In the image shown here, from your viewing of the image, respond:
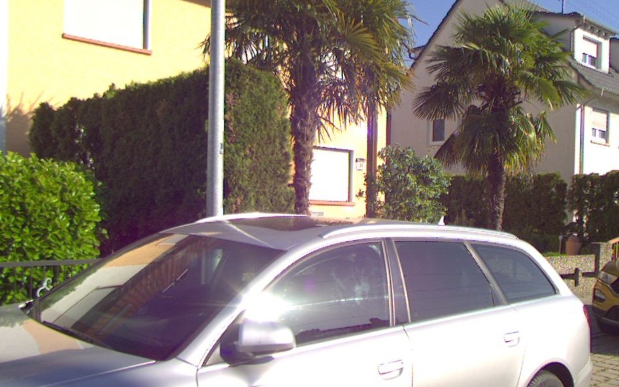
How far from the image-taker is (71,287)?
3.21 metres

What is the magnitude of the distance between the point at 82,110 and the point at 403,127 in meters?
22.7

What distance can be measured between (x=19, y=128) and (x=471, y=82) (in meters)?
8.70

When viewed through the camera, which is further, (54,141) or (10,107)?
(10,107)

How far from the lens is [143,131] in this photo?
300 inches

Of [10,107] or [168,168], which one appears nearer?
[168,168]

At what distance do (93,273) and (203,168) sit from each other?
128 inches

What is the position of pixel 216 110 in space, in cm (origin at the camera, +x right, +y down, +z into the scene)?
(-89, -77, 625)

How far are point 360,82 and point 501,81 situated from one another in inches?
209

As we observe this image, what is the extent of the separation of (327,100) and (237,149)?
4.45 meters

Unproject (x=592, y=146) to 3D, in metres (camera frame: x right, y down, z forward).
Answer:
(10.74, -1.72, 24.93)

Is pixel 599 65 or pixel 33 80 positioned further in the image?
pixel 599 65

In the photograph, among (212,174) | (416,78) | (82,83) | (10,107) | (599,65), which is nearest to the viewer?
(212,174)

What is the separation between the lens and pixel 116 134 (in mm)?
8180

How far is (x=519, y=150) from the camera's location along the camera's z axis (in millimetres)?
12240

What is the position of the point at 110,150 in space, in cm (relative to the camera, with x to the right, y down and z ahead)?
(-254, -52, 826)

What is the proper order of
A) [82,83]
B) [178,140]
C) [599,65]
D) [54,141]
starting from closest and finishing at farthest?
[178,140], [54,141], [82,83], [599,65]

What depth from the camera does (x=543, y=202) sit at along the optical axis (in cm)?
1878

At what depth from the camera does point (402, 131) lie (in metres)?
30.3

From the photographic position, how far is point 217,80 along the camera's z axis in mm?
6255

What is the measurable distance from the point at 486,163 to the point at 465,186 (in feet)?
25.8

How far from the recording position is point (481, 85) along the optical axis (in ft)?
42.1

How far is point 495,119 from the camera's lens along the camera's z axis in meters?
12.1
